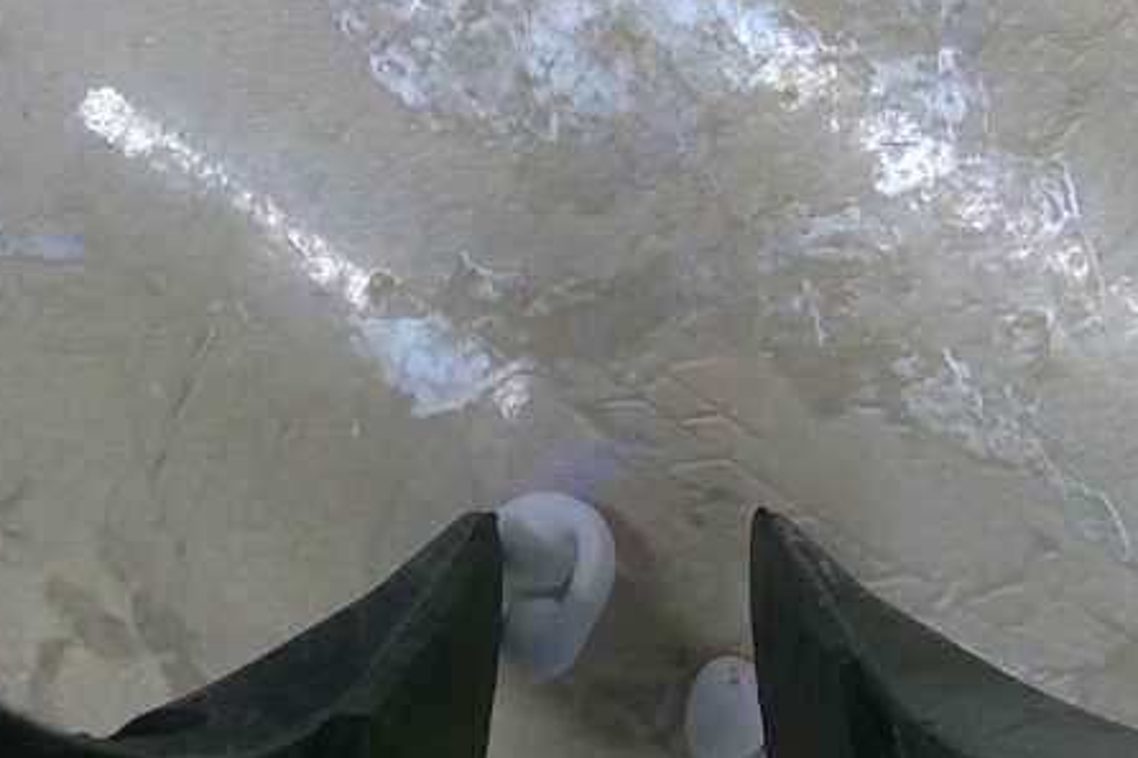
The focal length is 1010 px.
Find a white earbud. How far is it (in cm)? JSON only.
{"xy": [554, 537], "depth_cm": 16.0}
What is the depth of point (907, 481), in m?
0.157
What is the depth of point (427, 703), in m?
0.091
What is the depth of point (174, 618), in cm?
17.2
